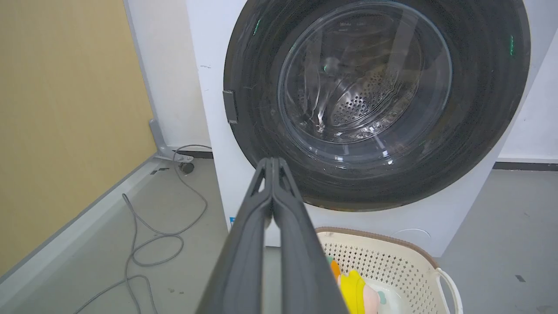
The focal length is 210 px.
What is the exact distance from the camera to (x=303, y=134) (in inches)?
19.08

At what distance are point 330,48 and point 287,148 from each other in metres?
0.21

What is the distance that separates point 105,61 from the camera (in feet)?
2.51

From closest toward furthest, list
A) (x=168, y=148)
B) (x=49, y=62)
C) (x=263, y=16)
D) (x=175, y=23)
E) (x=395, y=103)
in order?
1. (x=263, y=16)
2. (x=395, y=103)
3. (x=49, y=62)
4. (x=175, y=23)
5. (x=168, y=148)

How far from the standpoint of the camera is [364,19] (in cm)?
35.3

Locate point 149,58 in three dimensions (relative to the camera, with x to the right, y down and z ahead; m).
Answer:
(-0.574, -0.422, 0.937)

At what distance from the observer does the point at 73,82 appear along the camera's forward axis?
0.67 m

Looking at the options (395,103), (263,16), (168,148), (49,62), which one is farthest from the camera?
(168,148)

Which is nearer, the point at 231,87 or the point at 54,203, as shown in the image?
the point at 231,87

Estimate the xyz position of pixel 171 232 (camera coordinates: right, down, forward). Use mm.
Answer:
(-379, 287, 760)

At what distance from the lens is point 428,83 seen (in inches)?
15.52

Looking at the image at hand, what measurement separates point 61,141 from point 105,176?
0.726 feet

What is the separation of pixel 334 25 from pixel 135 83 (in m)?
0.92

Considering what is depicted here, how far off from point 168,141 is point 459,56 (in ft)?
4.01

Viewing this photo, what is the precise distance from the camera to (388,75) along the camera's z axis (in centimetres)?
41.6

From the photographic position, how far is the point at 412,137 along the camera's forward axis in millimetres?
436

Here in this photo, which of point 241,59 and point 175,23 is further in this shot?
point 175,23

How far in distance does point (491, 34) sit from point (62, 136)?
1.08 m

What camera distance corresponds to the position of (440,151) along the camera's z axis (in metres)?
0.40

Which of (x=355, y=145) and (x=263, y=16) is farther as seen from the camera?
(x=355, y=145)

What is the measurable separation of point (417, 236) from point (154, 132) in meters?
1.16

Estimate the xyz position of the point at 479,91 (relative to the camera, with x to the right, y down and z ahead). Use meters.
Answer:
(0.334, -0.101, 0.338)

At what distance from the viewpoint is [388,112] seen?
0.45 m
